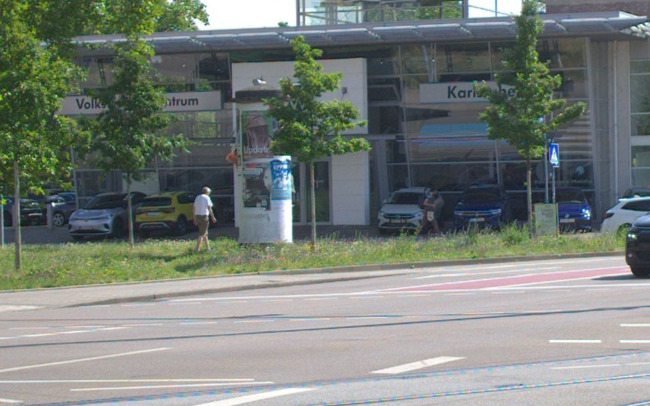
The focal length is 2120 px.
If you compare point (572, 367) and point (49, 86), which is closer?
point (572, 367)

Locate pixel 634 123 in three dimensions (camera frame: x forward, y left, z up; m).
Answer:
(77.87, -11.41, 2.91)

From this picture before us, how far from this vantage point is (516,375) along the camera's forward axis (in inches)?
687

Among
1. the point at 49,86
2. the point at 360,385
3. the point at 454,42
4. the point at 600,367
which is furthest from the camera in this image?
the point at 454,42

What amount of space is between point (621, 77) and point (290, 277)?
4217cm

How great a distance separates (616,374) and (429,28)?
192 feet

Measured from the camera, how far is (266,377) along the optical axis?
1727 centimetres

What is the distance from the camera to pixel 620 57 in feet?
256

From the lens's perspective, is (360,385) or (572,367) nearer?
(360,385)

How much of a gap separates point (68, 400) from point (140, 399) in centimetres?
53

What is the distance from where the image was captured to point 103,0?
54.5 m

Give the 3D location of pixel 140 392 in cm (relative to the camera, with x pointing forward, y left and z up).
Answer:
(1645, 143, -145)

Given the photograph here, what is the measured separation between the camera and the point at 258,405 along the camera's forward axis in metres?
15.3

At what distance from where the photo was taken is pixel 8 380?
17507 millimetres

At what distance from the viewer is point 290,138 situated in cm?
5371

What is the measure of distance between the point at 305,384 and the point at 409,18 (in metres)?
60.9

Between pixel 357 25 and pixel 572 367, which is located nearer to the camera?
pixel 572 367

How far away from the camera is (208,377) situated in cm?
1764

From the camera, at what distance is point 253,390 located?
16.5 m

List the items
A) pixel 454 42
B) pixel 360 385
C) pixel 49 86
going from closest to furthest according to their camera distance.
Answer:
1. pixel 360 385
2. pixel 49 86
3. pixel 454 42

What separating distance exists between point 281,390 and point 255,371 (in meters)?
1.48

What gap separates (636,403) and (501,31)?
61.2 m

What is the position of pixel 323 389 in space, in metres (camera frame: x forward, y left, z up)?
(16.50, 0.01, -1.44)
